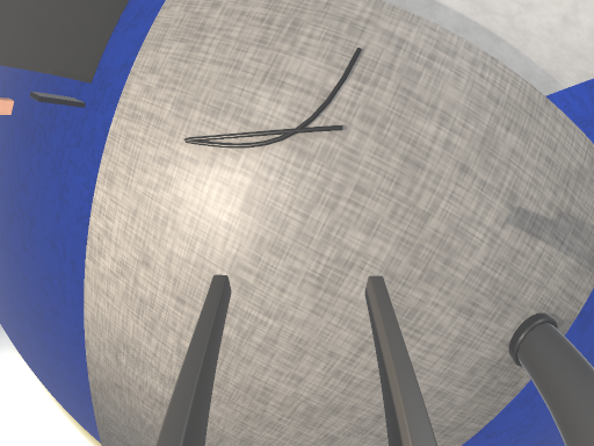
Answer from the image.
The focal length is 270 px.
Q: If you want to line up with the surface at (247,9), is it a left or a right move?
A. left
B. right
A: A
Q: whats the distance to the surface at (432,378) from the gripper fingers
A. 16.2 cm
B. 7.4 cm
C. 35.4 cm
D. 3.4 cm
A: C
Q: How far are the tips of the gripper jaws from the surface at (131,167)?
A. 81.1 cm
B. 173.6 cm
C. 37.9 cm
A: C
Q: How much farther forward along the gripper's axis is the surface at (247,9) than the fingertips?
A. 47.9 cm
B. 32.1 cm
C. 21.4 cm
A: B
